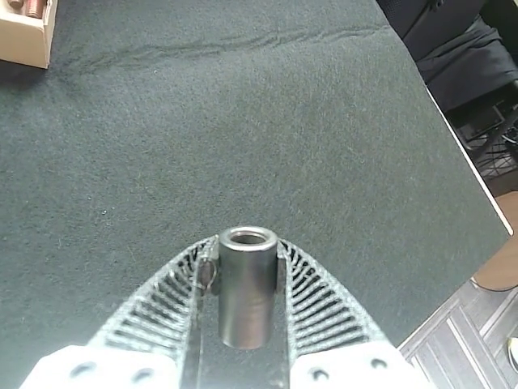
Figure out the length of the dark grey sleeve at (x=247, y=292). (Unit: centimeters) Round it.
Probably 4 cm.
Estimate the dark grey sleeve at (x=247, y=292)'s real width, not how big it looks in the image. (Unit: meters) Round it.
Just about 0.02 m.
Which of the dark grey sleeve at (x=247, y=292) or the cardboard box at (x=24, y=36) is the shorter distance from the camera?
It's the dark grey sleeve.
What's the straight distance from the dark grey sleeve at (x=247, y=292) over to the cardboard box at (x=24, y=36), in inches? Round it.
I get 9 in.
